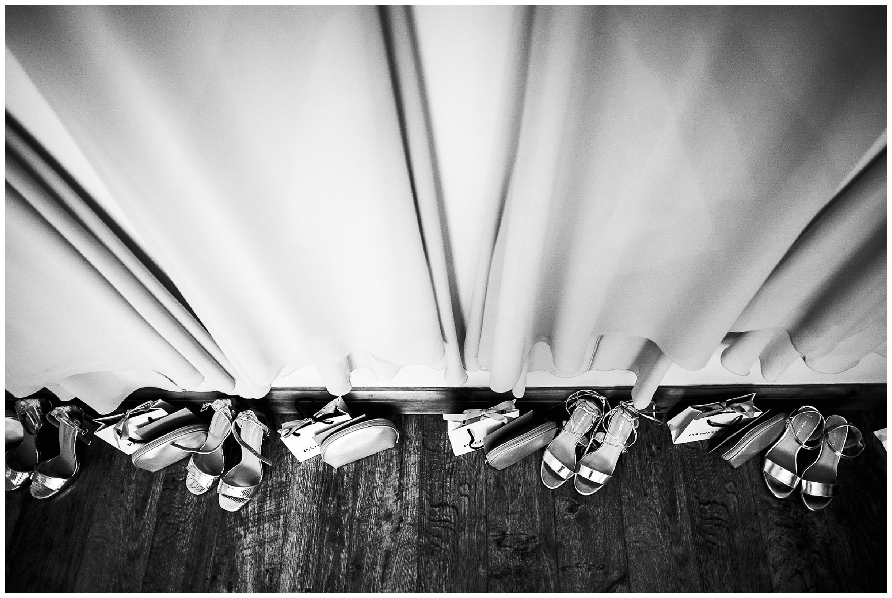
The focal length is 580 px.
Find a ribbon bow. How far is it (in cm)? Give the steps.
Position in the image: (482, 413)
Edges: (444, 419), (514, 408)
Apparent span = √((514 − 444)² + (419 − 408)²) = 71 px
Physical span ≈ 14.8 cm
Depth = focal length × physical span ÷ apparent span = 580 × 14.8 ÷ 71 = 120.9 cm
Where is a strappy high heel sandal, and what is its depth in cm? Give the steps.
Position in the image: (248, 465)
Edges: (233, 510), (257, 412)
Apparent span = √((257 − 233)² + (510 − 412)²) = 101 px
Physical span ≈ 21.2 cm
Depth = focal length × physical span ÷ apparent span = 580 × 21.2 ÷ 101 = 121.7 cm
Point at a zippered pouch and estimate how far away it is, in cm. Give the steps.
Position in the image: (356, 440)
Edges: (319, 450), (396, 430)
Apparent span = √((396 − 319)² + (450 − 430)²) = 80 px
Physical span ≈ 16.5 cm
Depth = focal length × physical span ÷ apparent span = 580 × 16.5 ÷ 80 = 119.6 cm
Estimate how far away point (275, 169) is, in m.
0.683
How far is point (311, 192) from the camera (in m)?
0.704
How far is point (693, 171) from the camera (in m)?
0.690
